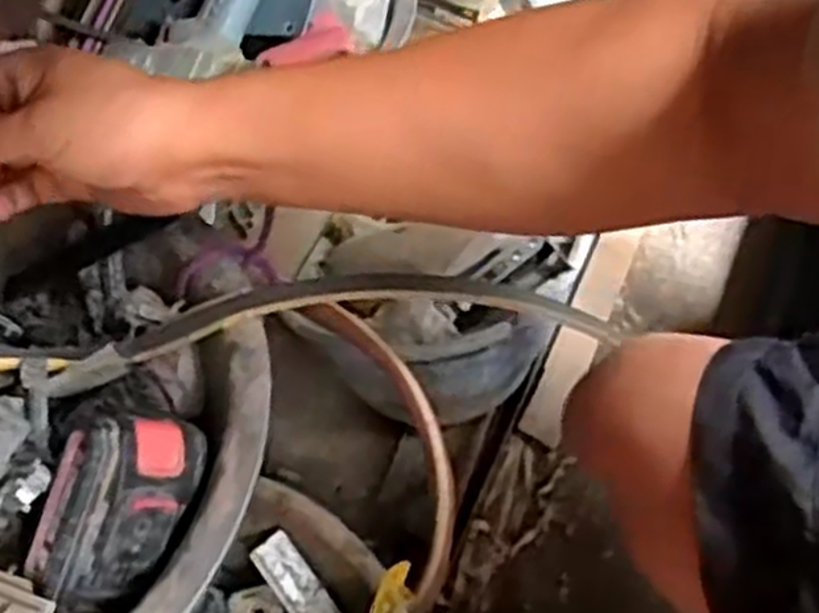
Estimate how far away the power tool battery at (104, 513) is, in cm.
51.5
